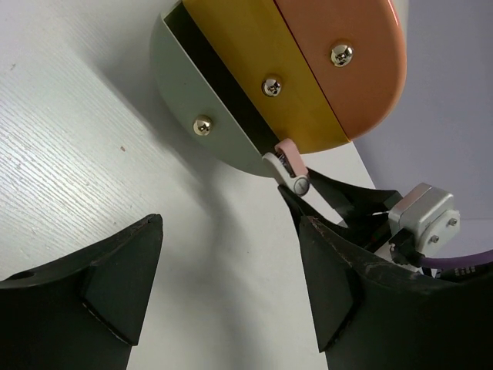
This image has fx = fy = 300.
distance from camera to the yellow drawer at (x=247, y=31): 27.6 cm
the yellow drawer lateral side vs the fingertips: right
